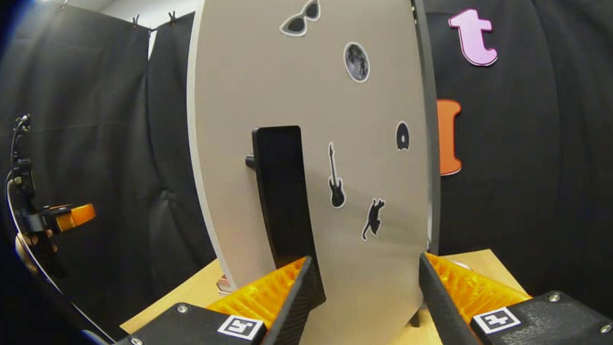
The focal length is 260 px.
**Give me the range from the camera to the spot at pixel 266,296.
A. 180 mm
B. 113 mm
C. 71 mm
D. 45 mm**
B.

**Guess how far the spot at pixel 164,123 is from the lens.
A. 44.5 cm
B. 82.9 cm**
B.

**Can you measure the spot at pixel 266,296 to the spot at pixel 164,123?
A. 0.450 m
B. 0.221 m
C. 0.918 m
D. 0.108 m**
C.

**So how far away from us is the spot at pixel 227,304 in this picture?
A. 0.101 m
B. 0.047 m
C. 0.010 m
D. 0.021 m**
A.

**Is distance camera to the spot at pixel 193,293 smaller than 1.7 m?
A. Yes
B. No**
A.

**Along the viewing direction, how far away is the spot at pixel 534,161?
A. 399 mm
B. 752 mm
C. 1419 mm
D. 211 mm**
B.

